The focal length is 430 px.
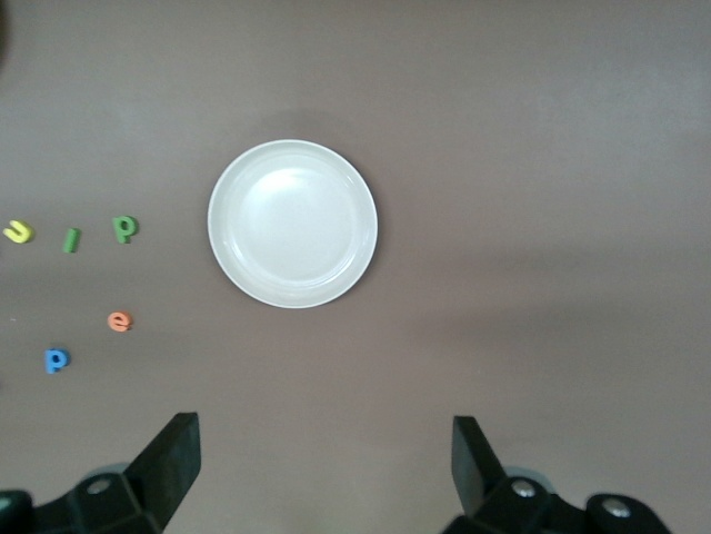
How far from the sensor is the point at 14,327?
561 mm

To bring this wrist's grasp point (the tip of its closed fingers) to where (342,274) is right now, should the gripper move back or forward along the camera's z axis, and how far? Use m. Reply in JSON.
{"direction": "forward", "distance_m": 0.366}

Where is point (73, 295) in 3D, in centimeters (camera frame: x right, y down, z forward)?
(-36.8, 3.4, 55.1)

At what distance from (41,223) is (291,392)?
1.247 ft

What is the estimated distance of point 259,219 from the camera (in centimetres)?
52.4

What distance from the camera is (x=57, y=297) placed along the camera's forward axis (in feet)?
1.81

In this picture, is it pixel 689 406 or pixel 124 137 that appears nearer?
pixel 124 137

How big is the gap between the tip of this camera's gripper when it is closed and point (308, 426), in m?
0.45

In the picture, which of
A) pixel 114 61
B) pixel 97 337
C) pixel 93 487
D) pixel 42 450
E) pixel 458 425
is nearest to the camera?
pixel 93 487

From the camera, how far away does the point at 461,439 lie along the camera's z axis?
0.438 ft

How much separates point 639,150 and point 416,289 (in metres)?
0.31

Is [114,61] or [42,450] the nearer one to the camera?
[114,61]

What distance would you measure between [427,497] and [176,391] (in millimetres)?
380

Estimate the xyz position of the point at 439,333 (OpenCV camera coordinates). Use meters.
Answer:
(0.105, 0.083, 0.557)

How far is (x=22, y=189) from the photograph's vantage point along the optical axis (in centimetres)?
52.1

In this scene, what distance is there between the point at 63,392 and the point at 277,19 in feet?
1.82

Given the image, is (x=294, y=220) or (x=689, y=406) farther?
(x=689, y=406)

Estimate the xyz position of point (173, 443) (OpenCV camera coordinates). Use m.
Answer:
(-0.055, 0.052, 0.128)

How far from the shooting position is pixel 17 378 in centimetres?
57.7

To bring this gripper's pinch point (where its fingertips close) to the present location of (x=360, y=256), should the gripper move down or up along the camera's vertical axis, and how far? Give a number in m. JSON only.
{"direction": "up", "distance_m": 0.075}

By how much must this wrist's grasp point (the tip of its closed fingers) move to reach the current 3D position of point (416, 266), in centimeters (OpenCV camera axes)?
(8.3, -6.3, 37.6)

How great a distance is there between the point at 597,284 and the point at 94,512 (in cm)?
57.7

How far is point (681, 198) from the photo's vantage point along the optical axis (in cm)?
52.1

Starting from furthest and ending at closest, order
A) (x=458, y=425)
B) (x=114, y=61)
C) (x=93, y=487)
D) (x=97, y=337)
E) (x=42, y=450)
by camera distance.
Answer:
(x=42, y=450) > (x=97, y=337) > (x=114, y=61) > (x=458, y=425) > (x=93, y=487)

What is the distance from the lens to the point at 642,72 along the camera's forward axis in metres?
0.49

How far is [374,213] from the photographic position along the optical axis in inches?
19.83

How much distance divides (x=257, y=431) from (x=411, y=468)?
0.22 metres
